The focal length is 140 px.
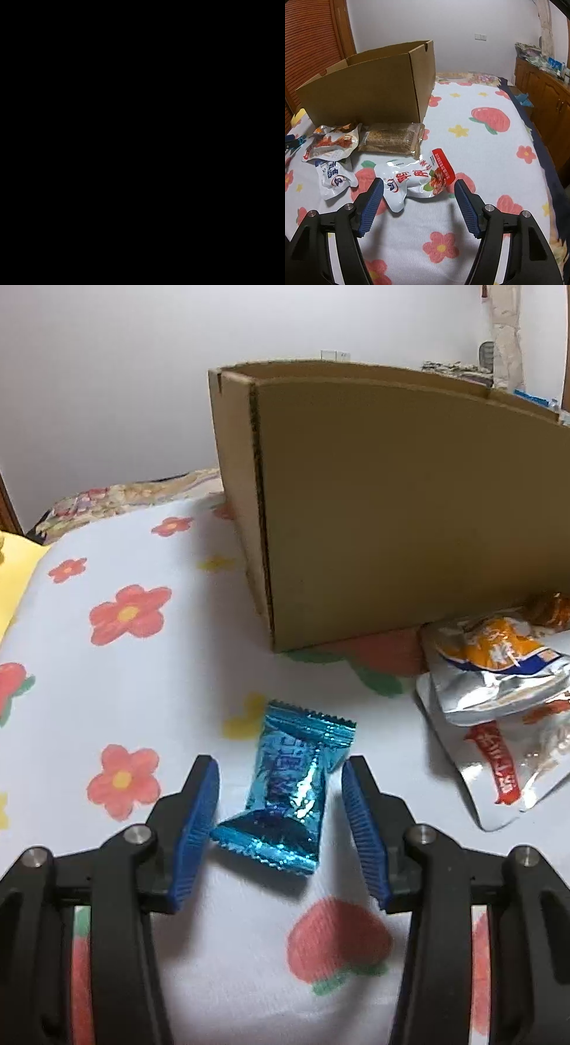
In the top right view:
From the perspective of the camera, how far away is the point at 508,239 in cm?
9.8

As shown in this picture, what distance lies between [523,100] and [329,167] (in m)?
1.886

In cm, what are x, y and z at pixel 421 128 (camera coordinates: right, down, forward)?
(-0.9, -2.1, 20.7)

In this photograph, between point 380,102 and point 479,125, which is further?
point 479,125

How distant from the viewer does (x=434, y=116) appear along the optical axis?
247mm

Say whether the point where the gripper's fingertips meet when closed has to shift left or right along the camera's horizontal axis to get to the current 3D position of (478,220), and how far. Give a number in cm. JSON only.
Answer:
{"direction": "right", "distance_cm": 3.8}

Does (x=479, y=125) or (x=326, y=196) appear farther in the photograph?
(x=479, y=125)

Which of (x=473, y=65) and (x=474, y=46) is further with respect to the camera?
(x=473, y=65)

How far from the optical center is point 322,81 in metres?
0.168

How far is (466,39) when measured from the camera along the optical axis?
1449 mm

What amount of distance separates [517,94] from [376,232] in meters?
1.959

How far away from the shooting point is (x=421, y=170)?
0.514ft

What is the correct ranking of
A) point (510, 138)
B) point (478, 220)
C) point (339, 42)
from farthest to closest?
point (339, 42) > point (510, 138) > point (478, 220)

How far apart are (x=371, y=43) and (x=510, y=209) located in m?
2.453

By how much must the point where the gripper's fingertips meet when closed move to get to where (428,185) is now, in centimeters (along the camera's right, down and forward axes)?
(0.8, 0.8, 1.4)

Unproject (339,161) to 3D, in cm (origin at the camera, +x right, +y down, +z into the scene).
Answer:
(-13.0, 2.9, 16.9)

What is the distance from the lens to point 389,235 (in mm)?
114

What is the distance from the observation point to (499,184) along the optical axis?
0.145 m

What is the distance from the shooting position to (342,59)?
13.12 inches

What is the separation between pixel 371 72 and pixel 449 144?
0.153 m

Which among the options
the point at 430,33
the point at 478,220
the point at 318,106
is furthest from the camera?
the point at 430,33

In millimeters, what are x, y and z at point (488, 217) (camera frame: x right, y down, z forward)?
(38, 45, 67)

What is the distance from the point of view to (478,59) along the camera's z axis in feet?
5.413

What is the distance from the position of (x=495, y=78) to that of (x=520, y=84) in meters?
0.772

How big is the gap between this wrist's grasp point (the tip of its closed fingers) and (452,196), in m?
0.045

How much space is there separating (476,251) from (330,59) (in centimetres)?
141.3

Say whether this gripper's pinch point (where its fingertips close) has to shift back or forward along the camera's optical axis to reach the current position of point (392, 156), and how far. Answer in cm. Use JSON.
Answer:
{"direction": "forward", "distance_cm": 6.1}
